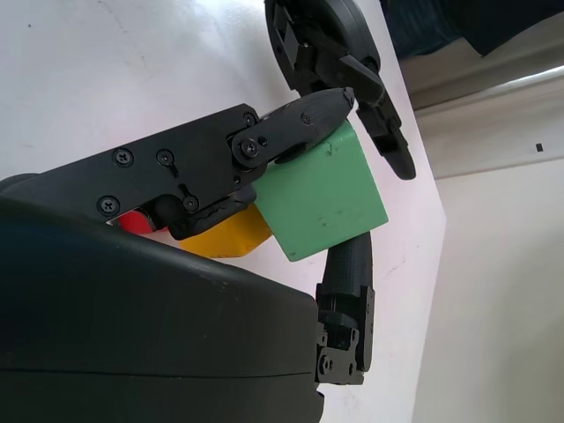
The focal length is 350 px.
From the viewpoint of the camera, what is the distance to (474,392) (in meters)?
0.765

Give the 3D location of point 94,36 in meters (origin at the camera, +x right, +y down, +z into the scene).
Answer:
(-0.127, -0.115, 0.223)

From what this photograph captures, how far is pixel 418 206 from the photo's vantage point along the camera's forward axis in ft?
2.565

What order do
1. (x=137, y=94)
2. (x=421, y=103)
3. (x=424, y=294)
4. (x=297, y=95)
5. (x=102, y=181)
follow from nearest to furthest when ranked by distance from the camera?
1. (x=102, y=181)
2. (x=137, y=94)
3. (x=297, y=95)
4. (x=424, y=294)
5. (x=421, y=103)

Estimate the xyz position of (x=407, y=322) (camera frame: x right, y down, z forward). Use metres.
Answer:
(0.222, 0.206, 0.649)

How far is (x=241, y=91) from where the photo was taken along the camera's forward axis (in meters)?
0.338

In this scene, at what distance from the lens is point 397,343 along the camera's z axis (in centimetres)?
59.9

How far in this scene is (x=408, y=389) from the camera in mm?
626

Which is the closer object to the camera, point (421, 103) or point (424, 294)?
point (424, 294)

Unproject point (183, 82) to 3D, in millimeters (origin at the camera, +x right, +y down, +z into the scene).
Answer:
(-86, -106, 281)

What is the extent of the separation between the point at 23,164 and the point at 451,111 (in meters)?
2.386

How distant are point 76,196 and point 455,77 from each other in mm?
2418

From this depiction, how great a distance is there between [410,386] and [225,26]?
64.7cm

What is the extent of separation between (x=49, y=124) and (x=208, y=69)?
0.148m

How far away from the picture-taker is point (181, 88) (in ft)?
0.914

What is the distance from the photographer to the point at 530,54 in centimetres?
185.1

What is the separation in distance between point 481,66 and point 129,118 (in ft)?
7.446

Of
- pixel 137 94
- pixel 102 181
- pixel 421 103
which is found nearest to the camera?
pixel 102 181

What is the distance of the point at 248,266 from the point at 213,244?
0.136m

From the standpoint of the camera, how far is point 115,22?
235 millimetres

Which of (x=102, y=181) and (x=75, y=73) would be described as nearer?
(x=102, y=181)

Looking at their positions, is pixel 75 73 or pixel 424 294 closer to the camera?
pixel 75 73

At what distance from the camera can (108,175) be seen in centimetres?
7.2
